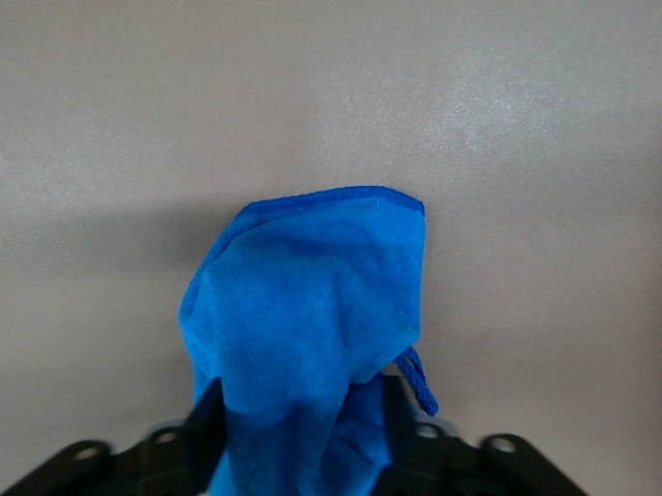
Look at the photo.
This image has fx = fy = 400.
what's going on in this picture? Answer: a black two-fingered gripper is at a blue cloth with a small cord loop, over a plain greyish surface.
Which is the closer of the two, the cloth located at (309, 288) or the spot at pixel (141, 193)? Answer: The closer one is the cloth located at (309, 288).
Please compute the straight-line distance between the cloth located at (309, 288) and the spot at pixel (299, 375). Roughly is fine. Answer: Best guess: 1in.
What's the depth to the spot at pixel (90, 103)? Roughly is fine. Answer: Around 7in.
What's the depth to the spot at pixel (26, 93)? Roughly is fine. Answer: I'd say 7in.
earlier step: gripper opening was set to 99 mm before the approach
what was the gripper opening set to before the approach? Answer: 99 mm
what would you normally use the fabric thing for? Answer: it looks like a cloth, which is normally used for wiping or drying things.
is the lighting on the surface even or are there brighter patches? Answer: uneven, with a brighter patch at upper right
